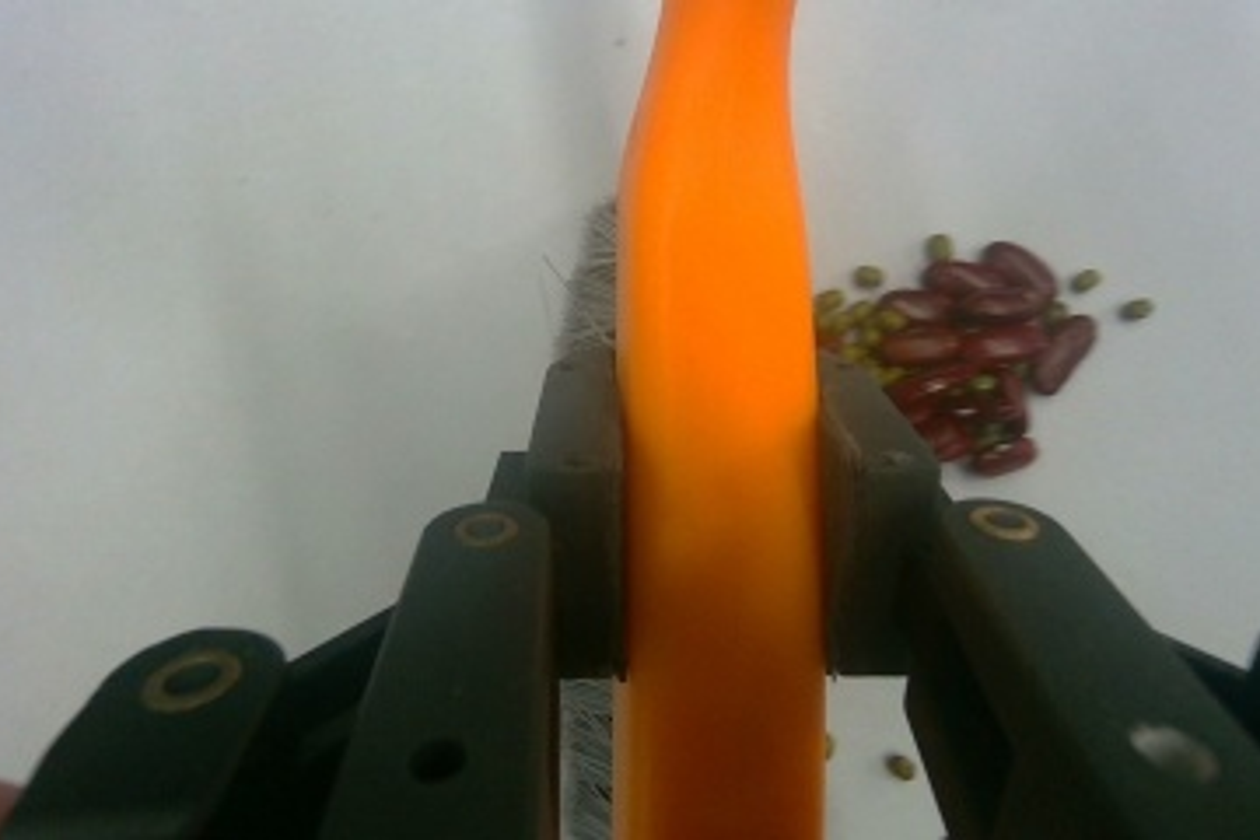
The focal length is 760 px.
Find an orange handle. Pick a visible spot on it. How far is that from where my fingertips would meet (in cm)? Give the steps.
Where the fingertips would meet: at (702, 478), depth: about 11.2 cm
Orange handle: at (719, 768), depth: about 8.0 cm
Forward = object depth - fingertip depth = 8.0 - 11.2 = -3.2 cm
Right of the fingertips: about -0.1 cm
Down from the fingertips: about 2.9 cm
Total distance = sqrt(forward^2 + right^2 + down^2) = sqrt((-3.2)^2 + (-0.1)^2 + 2.9^2) = 4.3 cm
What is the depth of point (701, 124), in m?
0.073
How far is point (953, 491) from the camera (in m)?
0.144
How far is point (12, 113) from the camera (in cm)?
16.1
